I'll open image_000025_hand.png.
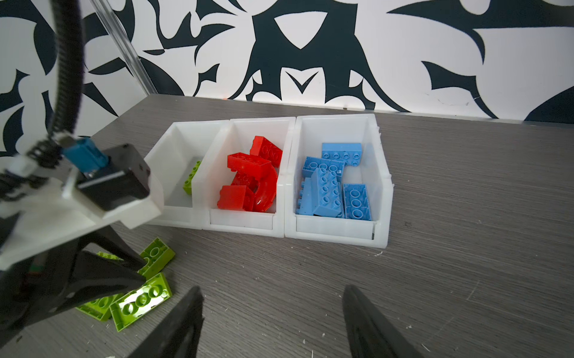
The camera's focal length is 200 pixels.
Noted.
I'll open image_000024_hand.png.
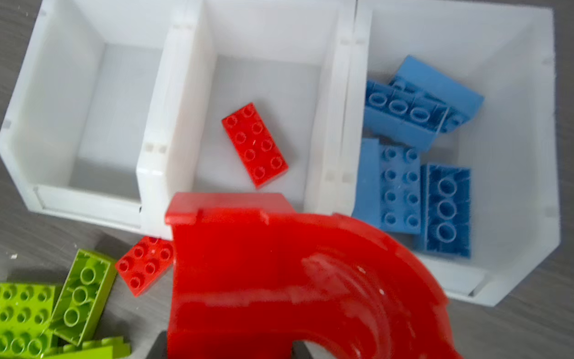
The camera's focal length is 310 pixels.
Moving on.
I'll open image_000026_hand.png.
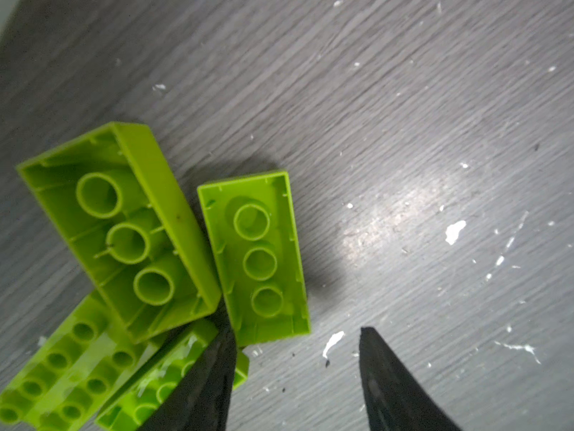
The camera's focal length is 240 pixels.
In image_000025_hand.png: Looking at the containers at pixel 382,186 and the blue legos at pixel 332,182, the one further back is the blue legos.
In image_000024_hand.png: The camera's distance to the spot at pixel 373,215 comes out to 240 millimetres.
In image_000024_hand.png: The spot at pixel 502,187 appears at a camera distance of 234 millimetres.
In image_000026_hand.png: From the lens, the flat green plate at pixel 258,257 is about 95 millimetres away.
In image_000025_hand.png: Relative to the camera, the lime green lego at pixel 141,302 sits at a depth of 249 millimetres.
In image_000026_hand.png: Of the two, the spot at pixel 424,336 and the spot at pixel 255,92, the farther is the spot at pixel 424,336.
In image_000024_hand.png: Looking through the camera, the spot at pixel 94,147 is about 266 millimetres away.
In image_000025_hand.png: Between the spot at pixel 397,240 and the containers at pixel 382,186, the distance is 86 millimetres.
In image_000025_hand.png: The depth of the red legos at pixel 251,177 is 303 millimetres.
